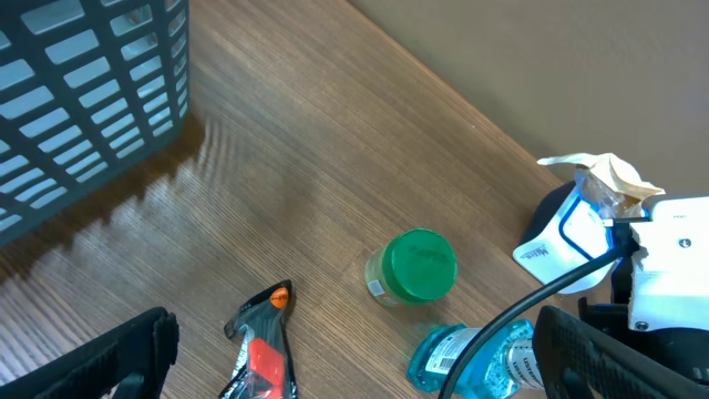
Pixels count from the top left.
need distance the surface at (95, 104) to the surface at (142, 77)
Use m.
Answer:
0.036 metres.
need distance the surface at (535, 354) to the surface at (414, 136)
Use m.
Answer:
0.408 metres.
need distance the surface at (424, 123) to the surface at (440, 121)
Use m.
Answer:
0.026 metres.
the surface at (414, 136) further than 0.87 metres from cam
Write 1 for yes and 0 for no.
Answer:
0
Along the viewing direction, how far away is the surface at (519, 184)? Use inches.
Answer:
19.8 inches.
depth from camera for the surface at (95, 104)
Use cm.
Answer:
24.2 centimetres.
